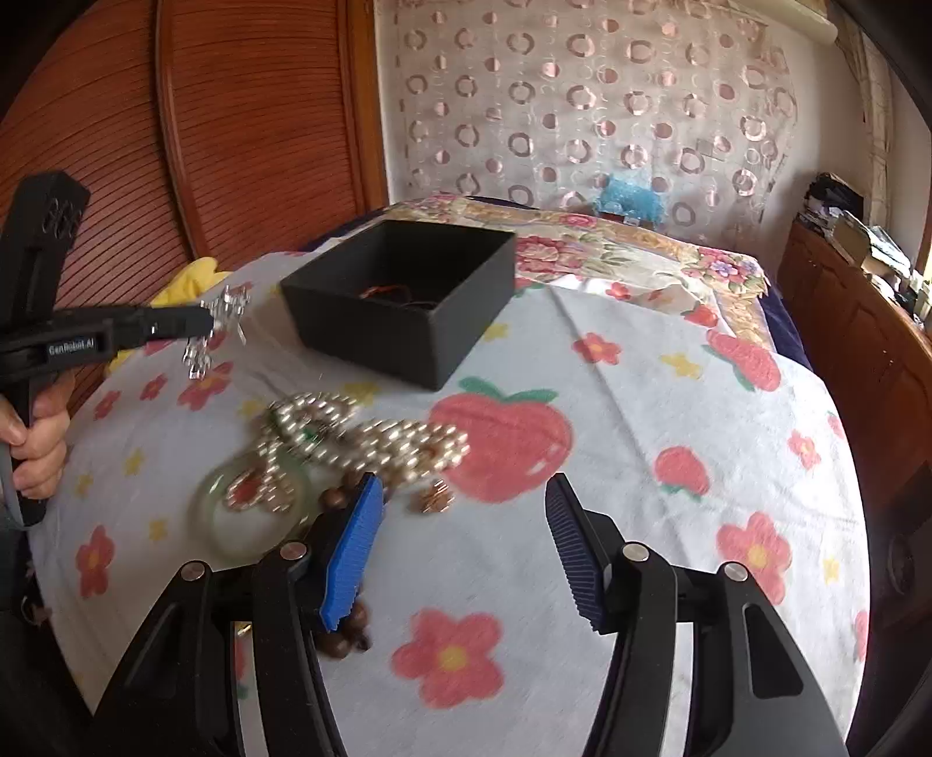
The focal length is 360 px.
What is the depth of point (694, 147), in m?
1.216
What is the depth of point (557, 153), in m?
1.577
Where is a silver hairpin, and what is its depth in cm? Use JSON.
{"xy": [228, 308], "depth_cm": 17.7}
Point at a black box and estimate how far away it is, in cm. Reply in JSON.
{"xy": [350, 324], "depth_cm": 20.5}
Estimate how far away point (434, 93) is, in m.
1.530
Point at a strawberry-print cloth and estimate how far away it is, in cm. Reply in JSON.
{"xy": [681, 458], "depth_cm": 16.9}
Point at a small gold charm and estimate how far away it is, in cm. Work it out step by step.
Location: (435, 498)
Edge pixels: (422, 512), (448, 487)
Apparent span = sqrt((448 - 422)**2 + (512 - 487)**2) = 36 px
Actual span ~ 1.7 cm
Distance from the camera = focal length * actual span / apparent span = 360 * 1.7 / 36 = 17.0 cm
